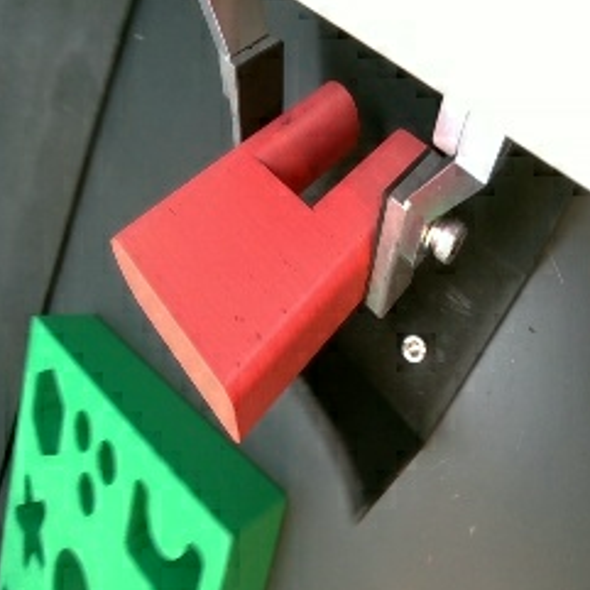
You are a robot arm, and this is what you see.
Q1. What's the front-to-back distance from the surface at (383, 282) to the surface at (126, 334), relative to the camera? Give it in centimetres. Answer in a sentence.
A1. The range offset of the surface at (126, 334) beyond the surface at (383, 282) is 18.7 cm.

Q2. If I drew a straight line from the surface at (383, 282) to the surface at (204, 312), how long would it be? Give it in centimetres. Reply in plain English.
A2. Straight-line distance, the surface at (383, 282) to the surface at (204, 312): 6.0 cm.

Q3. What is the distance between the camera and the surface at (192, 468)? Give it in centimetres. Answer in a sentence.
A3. Measured from the camera, the surface at (192, 468) is 21.8 cm away.

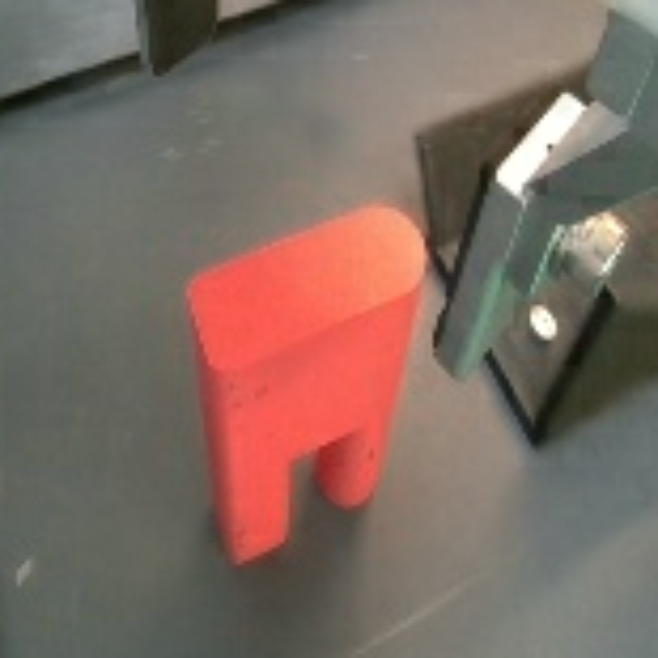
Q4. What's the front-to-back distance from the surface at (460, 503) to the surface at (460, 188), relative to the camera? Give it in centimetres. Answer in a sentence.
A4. The range offset of the surface at (460, 188) beyond the surface at (460, 503) is 4.1 cm.

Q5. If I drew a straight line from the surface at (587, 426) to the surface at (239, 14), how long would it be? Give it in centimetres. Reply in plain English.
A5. Straight-line distance, the surface at (587, 426) to the surface at (239, 14): 23.6 cm.

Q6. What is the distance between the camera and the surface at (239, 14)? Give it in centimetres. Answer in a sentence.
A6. Measured from the camera, the surface at (239, 14) is 36.1 cm away.

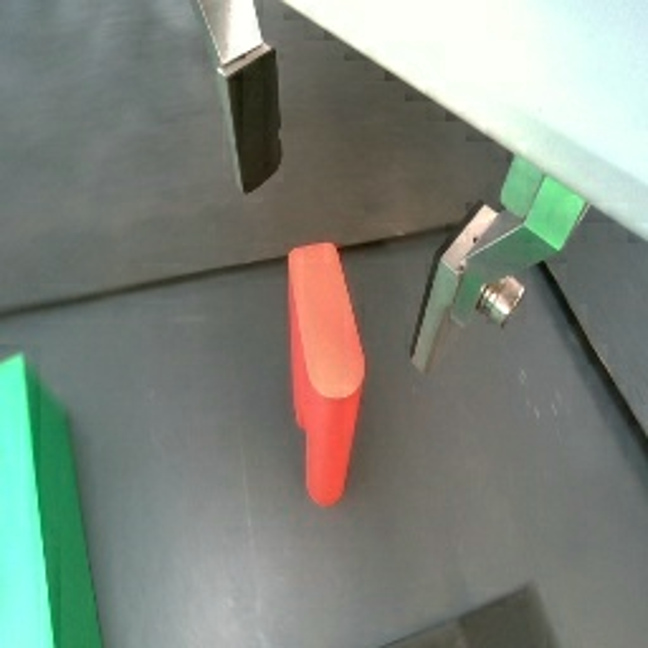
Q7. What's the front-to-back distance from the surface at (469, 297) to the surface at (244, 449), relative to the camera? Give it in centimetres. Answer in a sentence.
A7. The range offset of the surface at (244, 449) beyond the surface at (469, 297) is 13.5 cm.

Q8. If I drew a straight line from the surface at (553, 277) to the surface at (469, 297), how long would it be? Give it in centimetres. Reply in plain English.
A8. Straight-line distance, the surface at (553, 277) to the surface at (469, 297): 25.1 cm.

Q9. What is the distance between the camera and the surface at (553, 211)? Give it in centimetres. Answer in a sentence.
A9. Measured from the camera, the surface at (553, 211) is 8.7 cm away.

